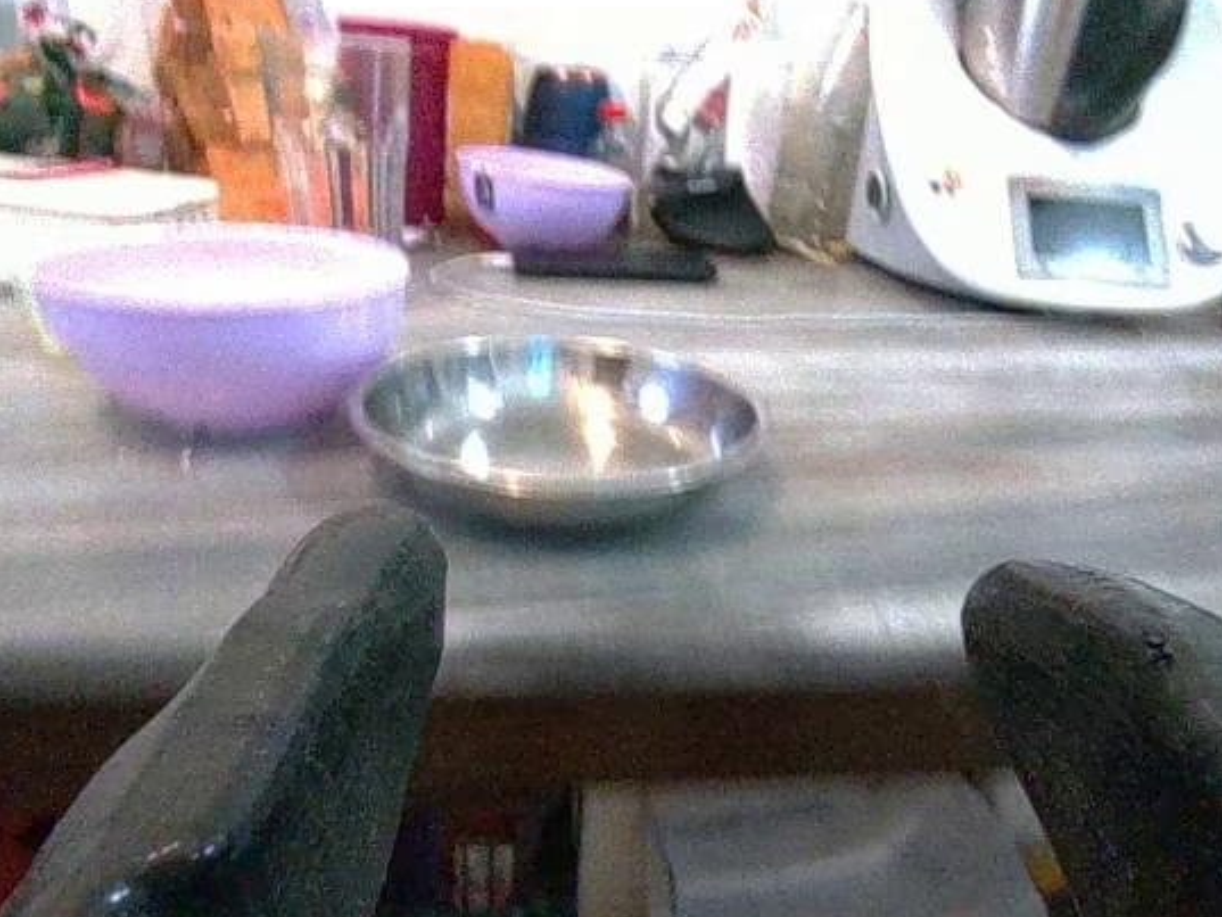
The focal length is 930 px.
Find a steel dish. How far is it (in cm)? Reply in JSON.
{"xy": [556, 417], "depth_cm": 37.9}
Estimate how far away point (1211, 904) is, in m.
0.065
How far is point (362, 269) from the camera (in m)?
0.403
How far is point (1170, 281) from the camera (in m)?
0.655
